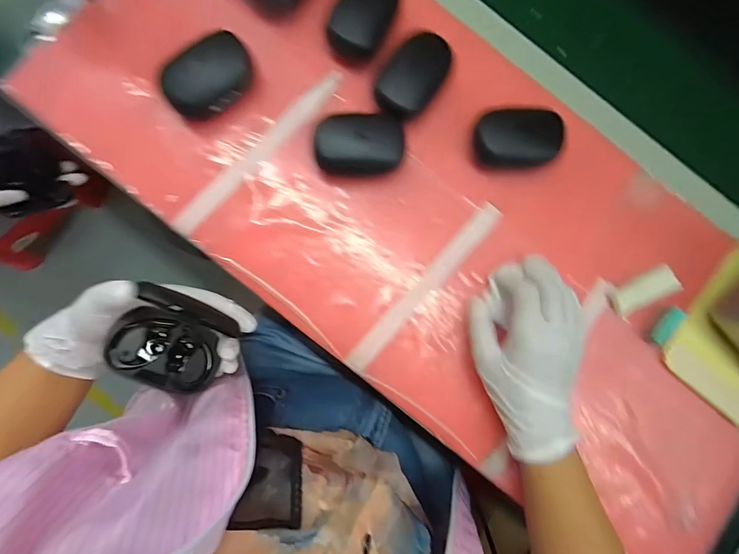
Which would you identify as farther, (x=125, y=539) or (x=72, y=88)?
(x=72, y=88)

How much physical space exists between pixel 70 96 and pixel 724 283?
0.656 metres

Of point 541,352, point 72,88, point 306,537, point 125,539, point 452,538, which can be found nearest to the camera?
point 125,539

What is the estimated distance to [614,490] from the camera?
13.24 inches

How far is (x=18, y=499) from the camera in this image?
15.8cm

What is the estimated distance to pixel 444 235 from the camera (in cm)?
34.2

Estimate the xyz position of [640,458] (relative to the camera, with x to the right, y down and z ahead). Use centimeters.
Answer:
(26.2, 17.5, 34.1)

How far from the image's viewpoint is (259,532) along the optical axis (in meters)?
0.179

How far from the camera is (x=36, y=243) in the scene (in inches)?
38.71

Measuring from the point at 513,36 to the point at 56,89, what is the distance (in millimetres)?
460

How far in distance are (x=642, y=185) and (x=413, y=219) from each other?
24.3 cm

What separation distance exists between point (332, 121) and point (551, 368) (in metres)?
0.278

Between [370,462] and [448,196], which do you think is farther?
[448,196]

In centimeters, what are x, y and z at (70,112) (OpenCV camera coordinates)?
(-27.6, -15.2, 32.7)

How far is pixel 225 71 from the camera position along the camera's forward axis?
1.049 feet

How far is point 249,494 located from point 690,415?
0.398 meters

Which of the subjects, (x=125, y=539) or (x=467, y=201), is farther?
(x=467, y=201)

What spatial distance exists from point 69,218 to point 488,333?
121.5 centimetres

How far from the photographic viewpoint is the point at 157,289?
26.7 centimetres

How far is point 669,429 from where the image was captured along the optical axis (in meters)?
0.340

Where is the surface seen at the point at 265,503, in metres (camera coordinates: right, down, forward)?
(-0.059, 0.129, 0.201)

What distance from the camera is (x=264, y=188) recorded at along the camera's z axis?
1.104 feet

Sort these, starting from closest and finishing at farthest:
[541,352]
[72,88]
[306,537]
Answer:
[306,537]
[541,352]
[72,88]
